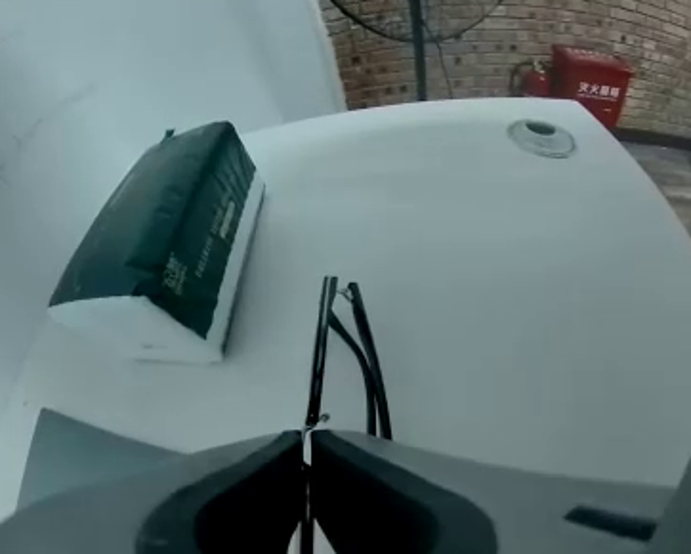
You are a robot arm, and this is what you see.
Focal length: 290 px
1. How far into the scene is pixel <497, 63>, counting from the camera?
Roughly 1203 millimeters
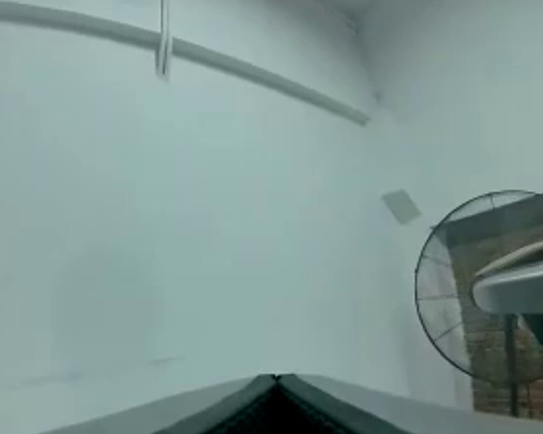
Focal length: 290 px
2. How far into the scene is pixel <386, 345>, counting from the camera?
Roughly 1294 millimeters
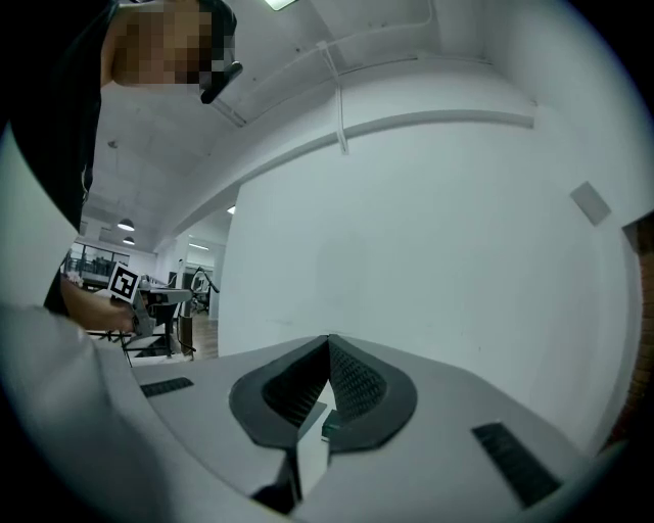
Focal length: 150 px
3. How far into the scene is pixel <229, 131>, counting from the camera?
Roughly 1866 millimeters
